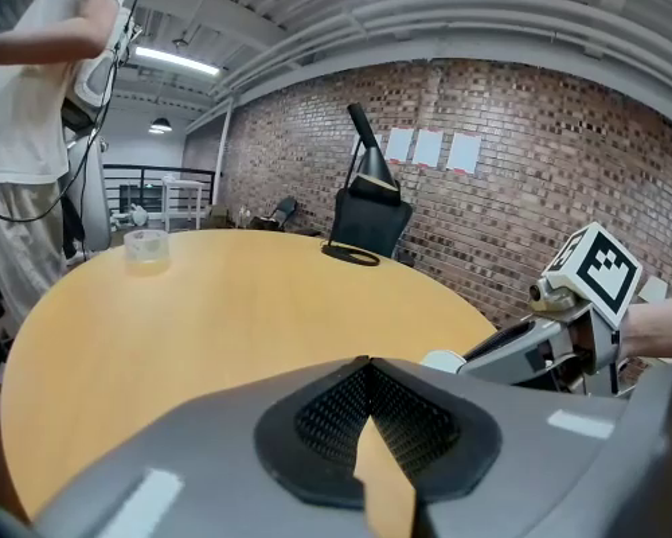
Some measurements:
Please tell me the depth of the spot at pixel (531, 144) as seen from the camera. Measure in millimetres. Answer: Close to 865 millimetres.
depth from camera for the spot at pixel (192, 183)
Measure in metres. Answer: The depth is 2.877 metres.
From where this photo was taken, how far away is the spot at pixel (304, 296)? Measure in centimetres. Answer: It's 41.3 centimetres away.
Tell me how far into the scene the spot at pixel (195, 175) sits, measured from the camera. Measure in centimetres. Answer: I'd estimate 374.0 centimetres.
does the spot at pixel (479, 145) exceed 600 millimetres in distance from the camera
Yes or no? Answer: Yes.
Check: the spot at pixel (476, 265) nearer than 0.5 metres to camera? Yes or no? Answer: No.
